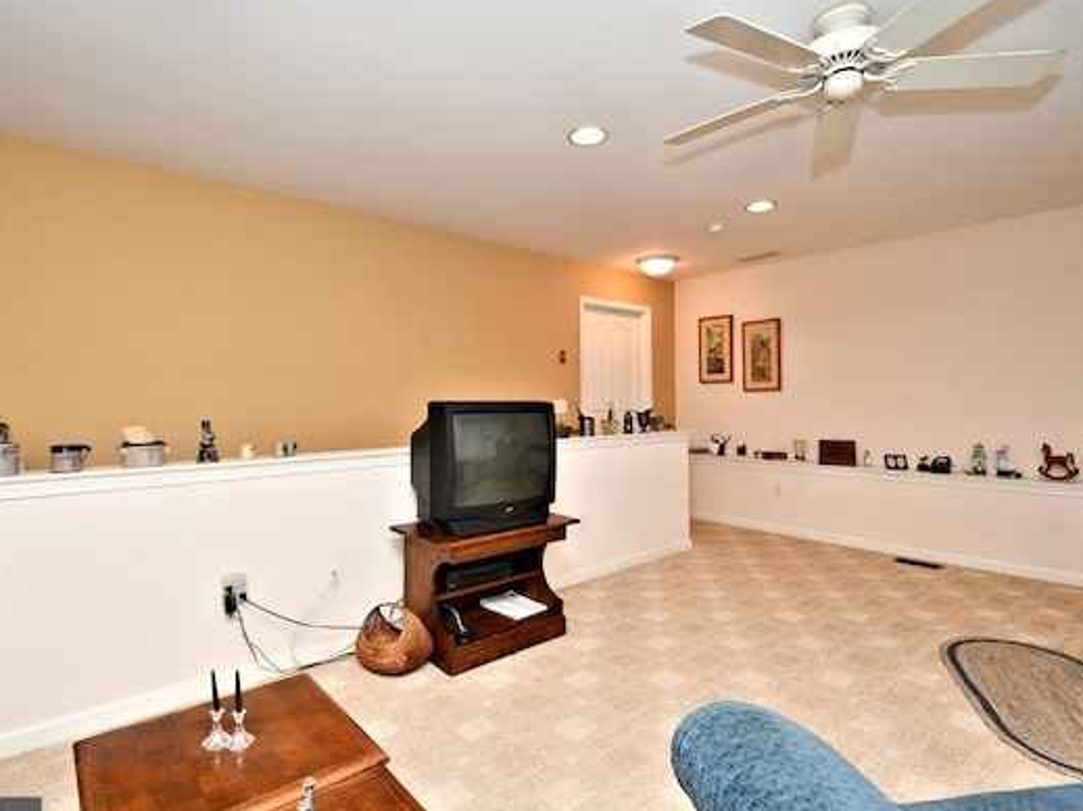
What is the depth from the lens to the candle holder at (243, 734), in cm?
141.7
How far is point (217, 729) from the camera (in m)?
1.41
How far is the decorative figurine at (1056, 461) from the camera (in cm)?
392.0
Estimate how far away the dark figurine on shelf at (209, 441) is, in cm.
257.6
